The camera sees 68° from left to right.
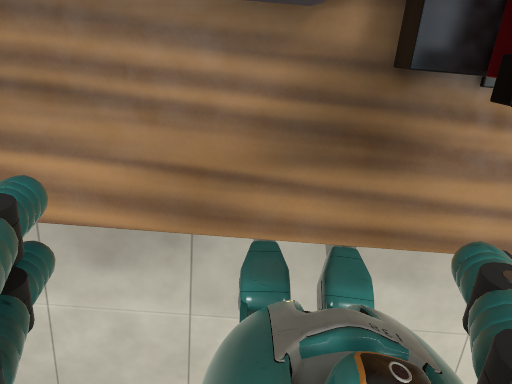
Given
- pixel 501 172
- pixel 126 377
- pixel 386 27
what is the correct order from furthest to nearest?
pixel 126 377 > pixel 501 172 > pixel 386 27

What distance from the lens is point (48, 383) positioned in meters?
1.764

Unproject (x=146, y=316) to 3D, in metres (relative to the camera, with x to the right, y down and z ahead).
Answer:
(-0.466, 0.530, 1.628)

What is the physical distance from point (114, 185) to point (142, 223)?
2.29 inches

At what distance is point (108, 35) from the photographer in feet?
1.327

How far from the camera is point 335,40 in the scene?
404mm

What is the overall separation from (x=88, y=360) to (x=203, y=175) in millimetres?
1629

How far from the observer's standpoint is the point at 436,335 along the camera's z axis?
1.651 metres

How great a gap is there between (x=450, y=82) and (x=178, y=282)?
135.7 cm

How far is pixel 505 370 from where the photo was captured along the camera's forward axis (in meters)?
0.072

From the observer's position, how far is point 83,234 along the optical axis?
4.900ft

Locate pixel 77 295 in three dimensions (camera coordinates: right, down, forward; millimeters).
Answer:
(-744, 431, 1593)

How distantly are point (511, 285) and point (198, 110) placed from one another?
37.5 centimetres

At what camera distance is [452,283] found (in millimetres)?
1559

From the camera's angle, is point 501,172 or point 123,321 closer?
point 501,172

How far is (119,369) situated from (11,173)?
1.551 meters

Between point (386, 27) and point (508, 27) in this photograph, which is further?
point (386, 27)

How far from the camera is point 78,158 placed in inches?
17.80

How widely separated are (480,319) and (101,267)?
1.626 meters

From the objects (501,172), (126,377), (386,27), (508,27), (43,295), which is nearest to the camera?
(508,27)

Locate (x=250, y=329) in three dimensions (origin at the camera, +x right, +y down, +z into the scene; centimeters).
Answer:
(-0.8, 19.7, 54.8)

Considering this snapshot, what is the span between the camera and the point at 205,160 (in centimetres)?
45.2

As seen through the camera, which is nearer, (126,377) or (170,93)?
(170,93)
